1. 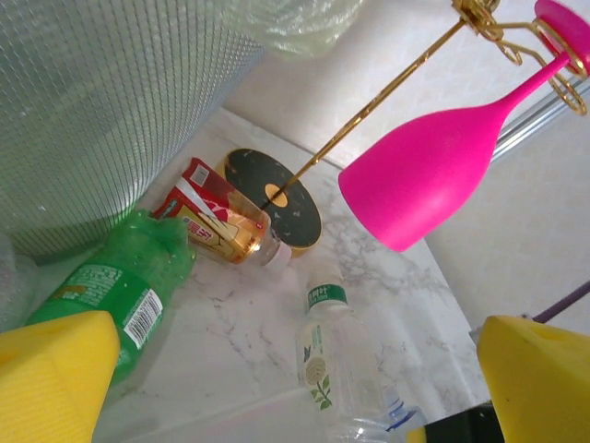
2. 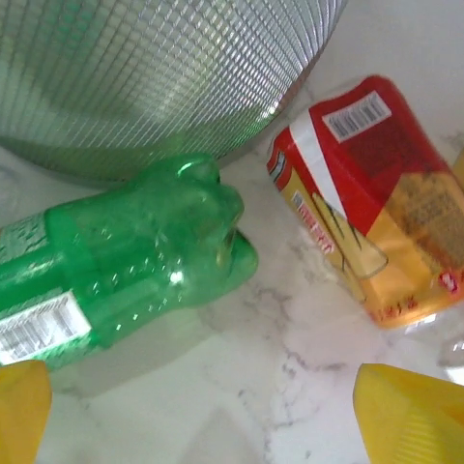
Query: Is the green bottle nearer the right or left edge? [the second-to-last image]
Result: left
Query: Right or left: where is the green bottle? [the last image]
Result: left
